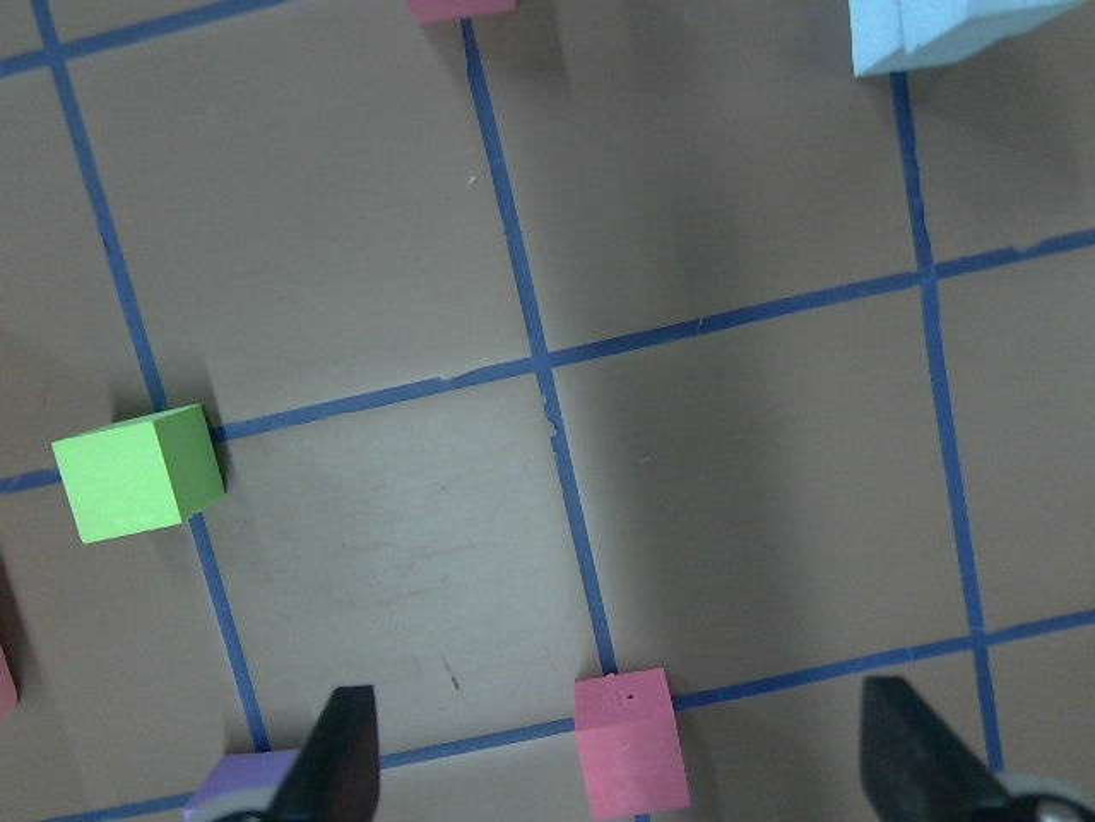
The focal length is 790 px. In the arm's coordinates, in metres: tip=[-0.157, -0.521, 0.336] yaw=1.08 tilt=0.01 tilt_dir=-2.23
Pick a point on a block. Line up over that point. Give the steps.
Block: at (139, 475)
Where the gripper would land: (579, 446)
Gap right in the image ≈ -0.247 m
Gap up in the image ≈ -0.003 m
Image right, in the arm's axes = (cos(yaw), sin(yaw)) = (cos(1.08), sin(1.08)) = (0.471, 0.882)
Image up, in the arm's axes = (-sin(yaw), cos(yaw)) = (-0.882, 0.471)
Move = gap right · image right + gap up · image up = -0.247 · (0.471, 0.882) + (-0.003) · (-0.882, 0.471) = (-0.114, -0.219) m
Target = tip + move = (-0.157, -0.521) + (-0.114, -0.219) = (-0.271, -0.740) m
Length of the move = √((-0.114)² + (-0.219)²) = 0.247 m
Lined up to begin with (within 0.02 m)? 0.247 ≥ 0.02, so no
